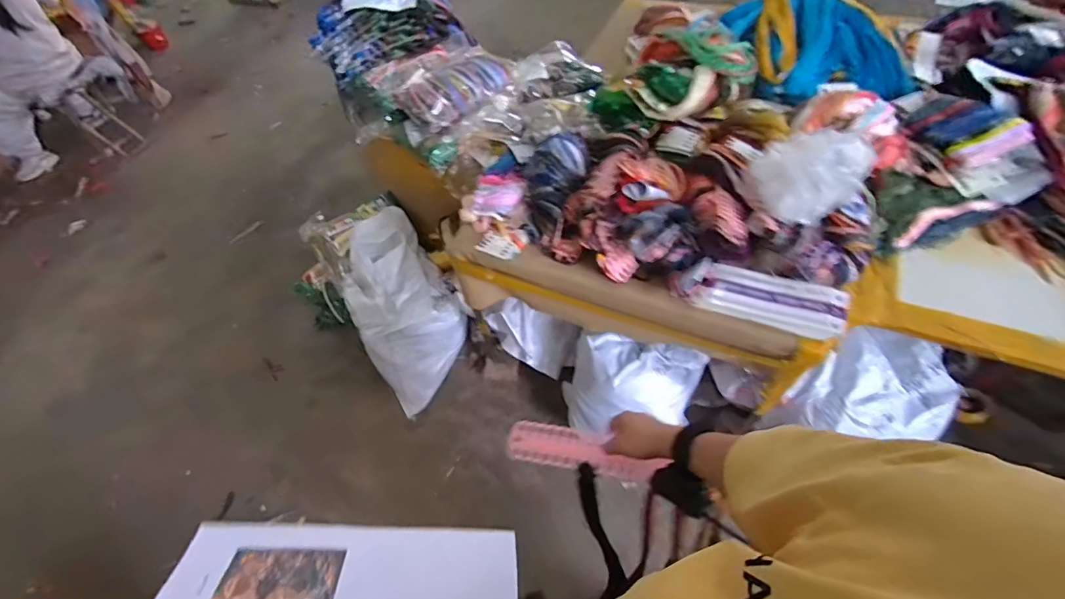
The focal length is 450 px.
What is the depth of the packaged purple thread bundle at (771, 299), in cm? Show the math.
Opposite edges: (671, 280), (846, 319)
Real span ≈ 34.7 cm
Apparent span = √((846 − 671)² + (319 − 280)²) = 179 px
Distance from the camera = focal length × real span ÷ apparent span = 450 × 34.7 ÷ 179 = 87.2 cm
